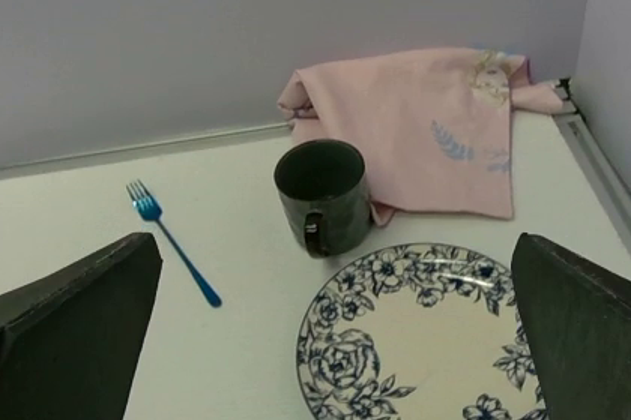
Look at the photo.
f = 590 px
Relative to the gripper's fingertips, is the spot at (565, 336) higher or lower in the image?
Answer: In the image, the spot at (565, 336) appears lower than the gripper's fingertips.
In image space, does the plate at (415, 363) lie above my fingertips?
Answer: No.
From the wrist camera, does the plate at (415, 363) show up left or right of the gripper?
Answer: From what I can see, right.
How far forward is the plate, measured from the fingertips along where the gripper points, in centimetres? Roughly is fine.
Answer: It's 12 cm.
